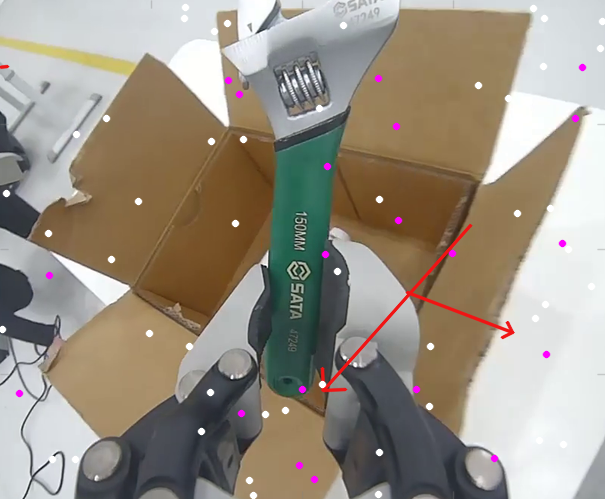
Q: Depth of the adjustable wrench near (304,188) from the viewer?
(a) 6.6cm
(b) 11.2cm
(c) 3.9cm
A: (b)
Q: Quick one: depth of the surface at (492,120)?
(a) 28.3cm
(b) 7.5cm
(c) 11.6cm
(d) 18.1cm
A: (a)
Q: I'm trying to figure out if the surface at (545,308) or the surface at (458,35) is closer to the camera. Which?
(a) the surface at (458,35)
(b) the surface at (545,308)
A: (a)
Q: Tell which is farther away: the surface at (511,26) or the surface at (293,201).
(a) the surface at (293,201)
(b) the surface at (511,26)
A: (b)
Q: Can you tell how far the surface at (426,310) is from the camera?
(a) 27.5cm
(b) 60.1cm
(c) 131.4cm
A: (a)
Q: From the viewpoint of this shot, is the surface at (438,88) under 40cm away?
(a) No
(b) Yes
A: (b)
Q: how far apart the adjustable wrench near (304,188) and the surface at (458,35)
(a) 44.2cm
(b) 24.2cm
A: (b)
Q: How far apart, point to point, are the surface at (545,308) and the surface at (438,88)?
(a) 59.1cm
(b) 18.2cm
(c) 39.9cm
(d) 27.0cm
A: (d)
